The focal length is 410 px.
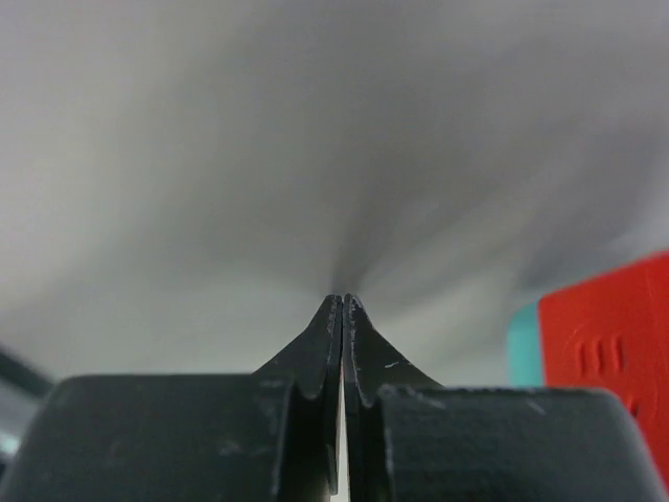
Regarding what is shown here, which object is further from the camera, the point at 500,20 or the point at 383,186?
the point at 383,186

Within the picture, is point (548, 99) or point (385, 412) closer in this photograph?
point (385, 412)

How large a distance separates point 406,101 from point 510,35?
0.112 ft

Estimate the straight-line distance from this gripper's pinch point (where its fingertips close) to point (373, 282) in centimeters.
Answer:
1.6

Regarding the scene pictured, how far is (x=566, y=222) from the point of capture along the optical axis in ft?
0.51

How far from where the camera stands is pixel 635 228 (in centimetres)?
16.4

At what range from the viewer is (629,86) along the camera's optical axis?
0.424 feet

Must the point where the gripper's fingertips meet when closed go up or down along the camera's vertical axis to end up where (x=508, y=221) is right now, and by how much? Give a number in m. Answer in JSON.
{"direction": "up", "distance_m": 0.030}

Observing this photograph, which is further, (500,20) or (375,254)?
(375,254)

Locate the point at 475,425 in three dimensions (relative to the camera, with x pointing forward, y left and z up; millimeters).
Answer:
(31, -10, -13)

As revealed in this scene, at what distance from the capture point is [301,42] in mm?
107

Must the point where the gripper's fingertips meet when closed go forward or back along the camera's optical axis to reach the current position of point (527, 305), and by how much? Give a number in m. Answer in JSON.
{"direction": "forward", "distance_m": 0.025}

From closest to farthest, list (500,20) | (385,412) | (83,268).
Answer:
1. (385,412)
2. (500,20)
3. (83,268)

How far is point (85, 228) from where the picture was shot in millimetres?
125

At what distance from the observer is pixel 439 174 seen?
0.444 feet

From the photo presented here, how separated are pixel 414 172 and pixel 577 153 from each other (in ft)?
0.19

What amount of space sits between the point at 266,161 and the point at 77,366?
0.365ft

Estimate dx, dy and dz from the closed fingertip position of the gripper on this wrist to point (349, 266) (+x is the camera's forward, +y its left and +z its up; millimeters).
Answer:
(1, -3, 14)

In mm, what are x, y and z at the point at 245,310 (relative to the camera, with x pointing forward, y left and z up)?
(153, 36, -22)

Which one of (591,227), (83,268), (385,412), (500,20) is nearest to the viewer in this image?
(385,412)

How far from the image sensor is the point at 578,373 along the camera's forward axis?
11.6cm

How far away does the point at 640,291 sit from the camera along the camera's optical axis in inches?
4.02

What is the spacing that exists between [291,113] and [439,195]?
0.06 m

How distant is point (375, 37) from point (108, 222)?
96mm

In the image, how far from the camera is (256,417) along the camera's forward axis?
32 millimetres

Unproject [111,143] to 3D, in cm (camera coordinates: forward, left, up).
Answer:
(11.3, 6.4, 3.0)
